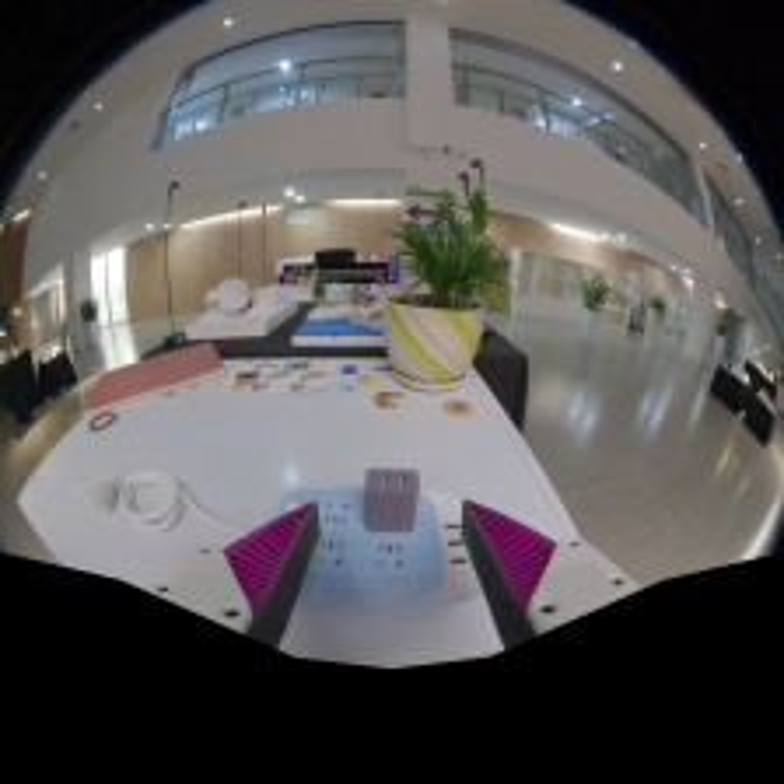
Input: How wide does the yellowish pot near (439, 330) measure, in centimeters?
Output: Best guess: 15.3 centimeters.
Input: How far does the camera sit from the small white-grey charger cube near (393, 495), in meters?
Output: 0.208 meters, roughly.
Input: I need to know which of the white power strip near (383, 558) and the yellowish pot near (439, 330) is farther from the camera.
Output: The yellowish pot is deeper.
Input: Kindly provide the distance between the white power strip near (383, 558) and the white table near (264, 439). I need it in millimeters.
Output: Close to 256 millimeters.
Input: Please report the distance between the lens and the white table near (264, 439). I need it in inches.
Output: About 15.2 inches from the camera.
